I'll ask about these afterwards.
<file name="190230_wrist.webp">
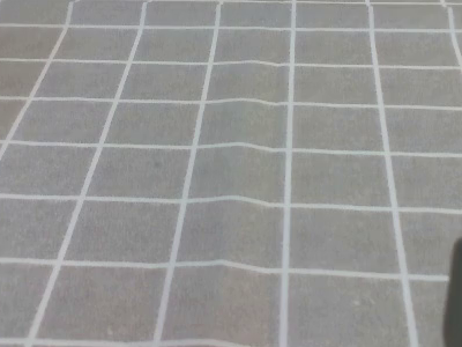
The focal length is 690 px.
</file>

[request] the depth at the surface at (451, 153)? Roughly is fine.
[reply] Somewhere near 35 cm.
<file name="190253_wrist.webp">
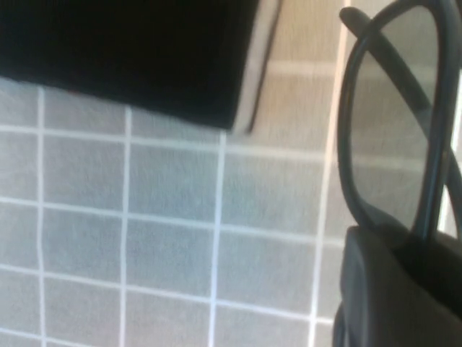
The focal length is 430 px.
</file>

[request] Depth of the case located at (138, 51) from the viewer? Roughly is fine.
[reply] 20 cm, roughly.
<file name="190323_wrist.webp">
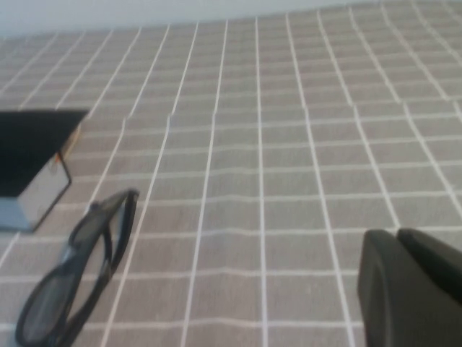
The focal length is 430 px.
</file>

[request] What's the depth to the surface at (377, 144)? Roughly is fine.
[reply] About 41 cm.
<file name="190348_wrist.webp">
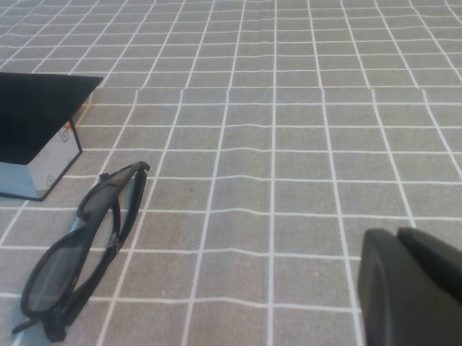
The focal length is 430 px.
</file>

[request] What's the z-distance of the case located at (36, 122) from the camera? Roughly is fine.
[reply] Its depth is about 36 cm.
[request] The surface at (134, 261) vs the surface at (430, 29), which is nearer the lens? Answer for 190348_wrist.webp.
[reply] The surface at (134, 261) is closer to the camera.
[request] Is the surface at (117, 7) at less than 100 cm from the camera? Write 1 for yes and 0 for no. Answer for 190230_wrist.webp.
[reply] 1
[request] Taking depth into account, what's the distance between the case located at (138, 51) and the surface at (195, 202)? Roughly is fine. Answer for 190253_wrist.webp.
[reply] I'd say 7 cm.
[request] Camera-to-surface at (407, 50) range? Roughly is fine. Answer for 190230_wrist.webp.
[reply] It's about 43 cm away.
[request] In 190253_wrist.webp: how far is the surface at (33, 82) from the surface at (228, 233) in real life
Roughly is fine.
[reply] Around 12 cm.
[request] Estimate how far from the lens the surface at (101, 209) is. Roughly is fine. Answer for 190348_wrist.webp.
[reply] Close to 29 cm.
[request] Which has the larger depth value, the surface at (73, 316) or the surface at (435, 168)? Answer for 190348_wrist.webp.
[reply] The surface at (435, 168) is the farther one.
